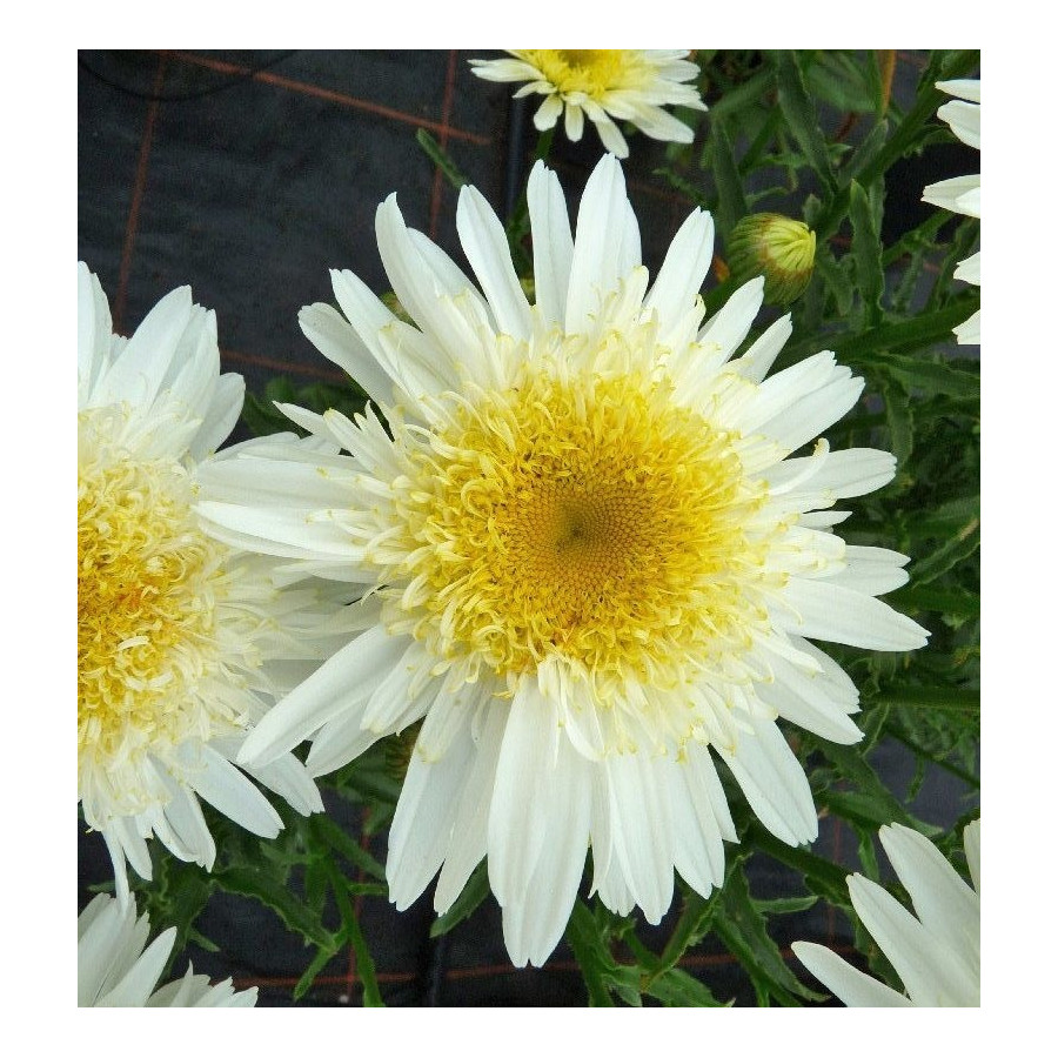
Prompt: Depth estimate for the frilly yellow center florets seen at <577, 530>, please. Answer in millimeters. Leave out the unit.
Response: 187

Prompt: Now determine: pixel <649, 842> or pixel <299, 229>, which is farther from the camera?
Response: pixel <299, 229>

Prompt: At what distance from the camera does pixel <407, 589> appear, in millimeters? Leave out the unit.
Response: 177

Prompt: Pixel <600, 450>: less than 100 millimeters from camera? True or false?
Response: False.

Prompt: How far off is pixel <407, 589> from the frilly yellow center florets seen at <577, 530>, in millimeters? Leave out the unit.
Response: 25

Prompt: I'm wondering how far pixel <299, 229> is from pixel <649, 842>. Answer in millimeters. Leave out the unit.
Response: 138

